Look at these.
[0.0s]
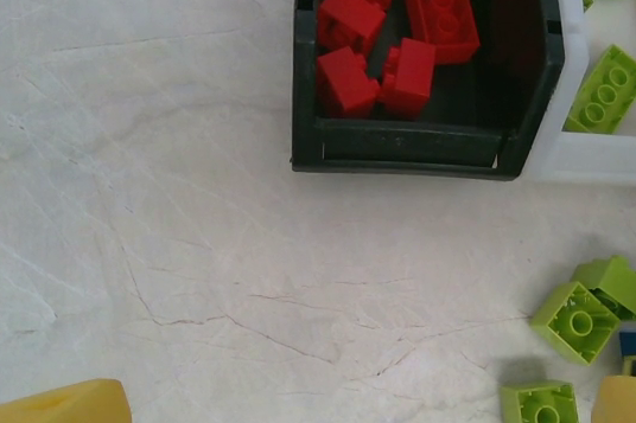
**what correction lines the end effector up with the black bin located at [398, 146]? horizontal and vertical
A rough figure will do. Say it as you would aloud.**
right by twenty millimetres; up by seven millimetres

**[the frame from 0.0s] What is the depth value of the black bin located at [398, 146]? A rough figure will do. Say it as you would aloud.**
two hundred thirty-one millimetres

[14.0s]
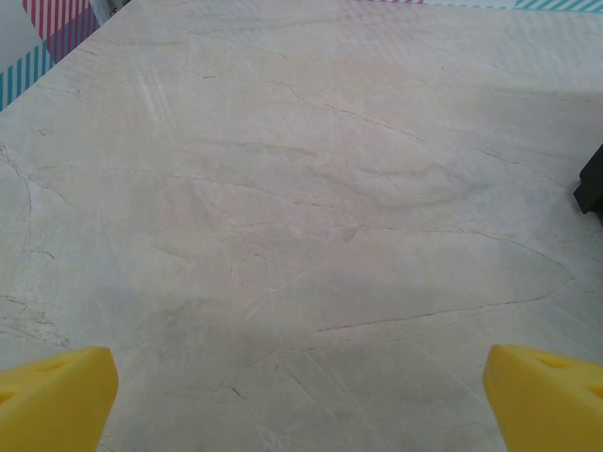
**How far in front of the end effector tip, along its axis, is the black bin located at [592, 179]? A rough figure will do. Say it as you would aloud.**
one hundred three millimetres

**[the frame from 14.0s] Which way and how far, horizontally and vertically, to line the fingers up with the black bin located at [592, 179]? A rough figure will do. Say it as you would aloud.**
right by one hundred forty-five millimetres; up by fifteen millimetres

